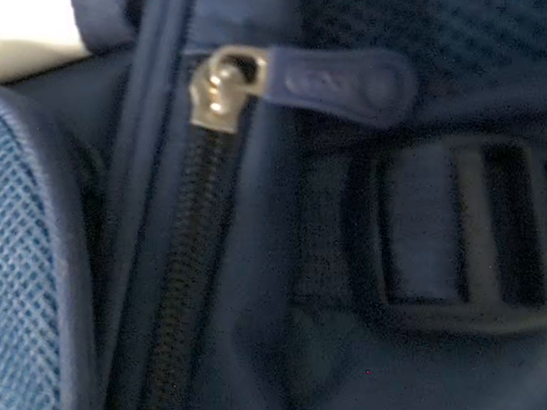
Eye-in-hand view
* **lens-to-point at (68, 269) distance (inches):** 3.5
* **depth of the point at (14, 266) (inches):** 3.6
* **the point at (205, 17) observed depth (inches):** 3.8
